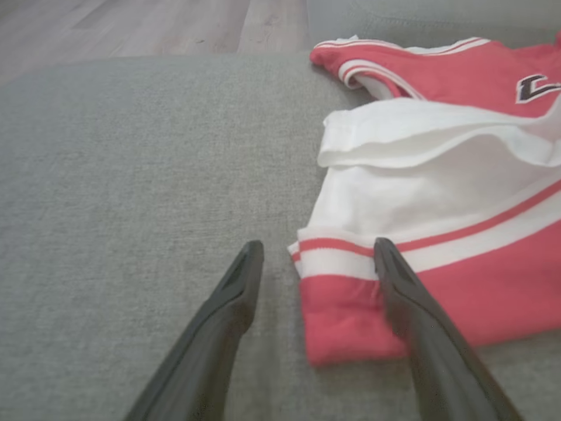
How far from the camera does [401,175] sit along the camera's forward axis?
0.109 meters

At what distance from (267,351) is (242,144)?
0.347 ft

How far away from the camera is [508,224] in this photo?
3.74 inches

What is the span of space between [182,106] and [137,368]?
0.498ft

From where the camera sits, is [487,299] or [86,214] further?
[86,214]

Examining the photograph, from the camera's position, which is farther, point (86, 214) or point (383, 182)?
point (86, 214)

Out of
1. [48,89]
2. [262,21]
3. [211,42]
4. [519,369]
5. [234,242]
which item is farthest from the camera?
[262,21]

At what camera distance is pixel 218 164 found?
0.489 feet

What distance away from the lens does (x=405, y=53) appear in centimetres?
20.4

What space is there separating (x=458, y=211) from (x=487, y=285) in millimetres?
30

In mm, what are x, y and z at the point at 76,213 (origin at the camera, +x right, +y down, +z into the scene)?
(-91, 2, 138)

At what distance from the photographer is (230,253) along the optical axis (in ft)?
0.377

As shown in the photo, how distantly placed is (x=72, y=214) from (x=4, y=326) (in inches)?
1.97

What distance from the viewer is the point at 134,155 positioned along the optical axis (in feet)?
0.527

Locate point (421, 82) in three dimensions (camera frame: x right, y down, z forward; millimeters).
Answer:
(89, -82, 174)

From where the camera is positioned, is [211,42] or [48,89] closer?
[48,89]

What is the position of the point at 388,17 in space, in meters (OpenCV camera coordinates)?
(0.157, -0.281, 0.403)

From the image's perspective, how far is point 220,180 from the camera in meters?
0.141

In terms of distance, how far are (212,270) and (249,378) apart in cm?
4.1

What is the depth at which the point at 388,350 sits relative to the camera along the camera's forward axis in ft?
0.261

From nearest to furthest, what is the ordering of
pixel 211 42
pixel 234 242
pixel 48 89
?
pixel 234 242
pixel 48 89
pixel 211 42

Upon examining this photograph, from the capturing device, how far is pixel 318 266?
93mm
